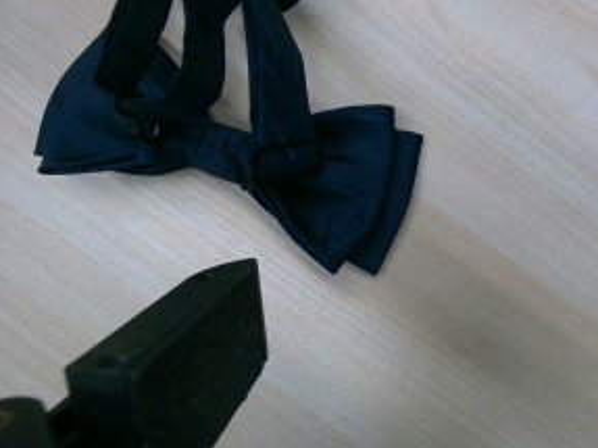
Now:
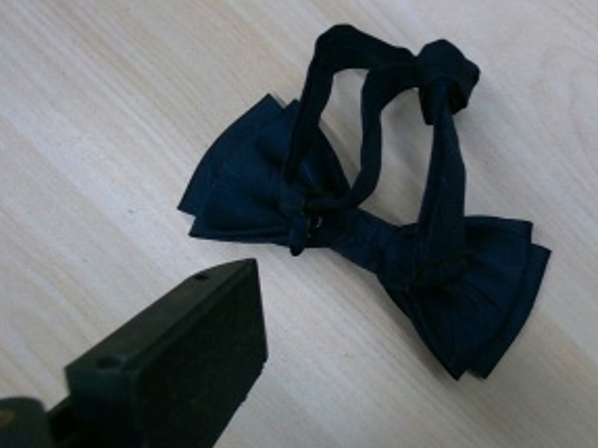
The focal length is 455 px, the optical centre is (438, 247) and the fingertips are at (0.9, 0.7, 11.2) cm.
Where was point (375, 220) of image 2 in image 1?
[228, 129]
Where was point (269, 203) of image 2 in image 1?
[116, 127]
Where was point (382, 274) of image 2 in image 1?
[243, 181]
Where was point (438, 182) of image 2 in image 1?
[258, 65]
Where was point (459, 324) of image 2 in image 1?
[332, 220]
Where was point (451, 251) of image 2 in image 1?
[291, 136]
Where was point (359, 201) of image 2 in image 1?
[203, 109]
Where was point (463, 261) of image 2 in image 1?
[313, 148]
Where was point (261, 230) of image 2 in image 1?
[111, 155]
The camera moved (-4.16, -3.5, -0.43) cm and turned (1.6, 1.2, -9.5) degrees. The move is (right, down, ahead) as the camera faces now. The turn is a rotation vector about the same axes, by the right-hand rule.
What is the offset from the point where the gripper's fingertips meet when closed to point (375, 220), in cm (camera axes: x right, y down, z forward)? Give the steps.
Same point in image 1: (228, 129)
Lens distortion: small
Corrected for the turn = (228, 129) rotated by (-1.6, -1.2, 9.5) degrees = (240, 108)
Parallax in x = 240 - 375 = -135 px
Pixels from centre = 240 - 438 = -198 px
Depth = (focal length * move right - pixels from centre * move ahead) / parallax = (455 * (-4.16) - (-198) * (-0.43)) / (-135) = (-1892.8 - 85.14) / (-135) = -1977.94 / (-135) = 14.7 cm
Right of the camera = (x - centre x) * depth / focal length = (375 - 438) * 14.7 / 455 = -2.0 cm
Down from the camera = (y - centre y) * depth / focal length = (220 - 247) * 14.7 / 455 = -0.9 cm
Offset = (right, down, depth) - fingertips = (-2.0, -0.9, 14.7) - (0.9, 0.7, 11.2) = (-2.9, -1.6, 3.5) cm
Between the fingers? no
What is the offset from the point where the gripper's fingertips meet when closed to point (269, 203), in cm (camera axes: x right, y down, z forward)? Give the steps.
Same point in image 1: (116, 127)
Lens distortion: small
Corrected for the turn = (116, 127) rotated by (-1.6, -1.2, 9.5) degrees = (128, 86)
Parallax in x = 128 - 269 = -141 px
Pixels from centre = 128 - 438 = -310 px
Depth = (focal length * move right - pixels from centre * move ahead) / parallax = (455 * (-4.16) - (-310) * (-0.43)) / (-141) = (-1892.8 - 133.3) / (-141) = -2026.1 / (-141) = 14.4 cm
Right of the camera = (x - centre x) * depth / focal length = (269 - 438) * 14.4 / 455 = -5.3 cm
Down from the camera = (y - centre y) * depth / focal length = (203 - 247) * 14.4 / 455 = -1.4 cm
Offset = (right, down, depth) - fingertips = (-5.3, -1.4, 14.4) - (0.9, 0.7, 11.2) = (-6.2, -2.1, 3.2) cm
Between the fingers? no
